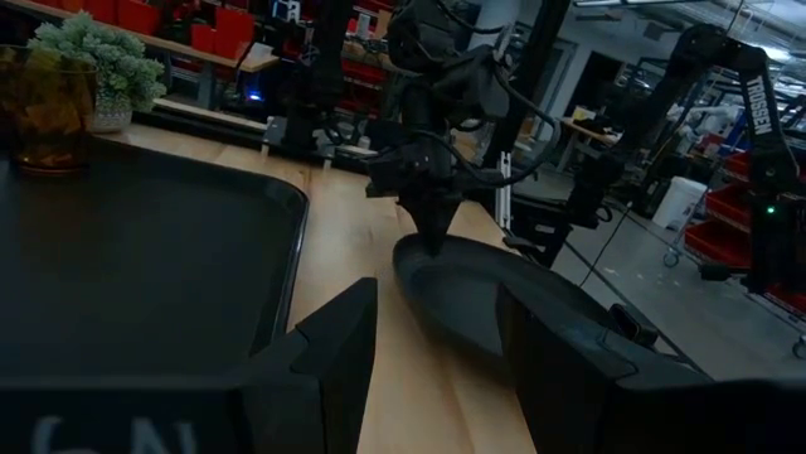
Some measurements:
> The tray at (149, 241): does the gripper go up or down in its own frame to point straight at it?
down
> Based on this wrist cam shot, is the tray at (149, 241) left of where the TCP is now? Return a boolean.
true
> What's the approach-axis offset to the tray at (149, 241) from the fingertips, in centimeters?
27.3 centimeters
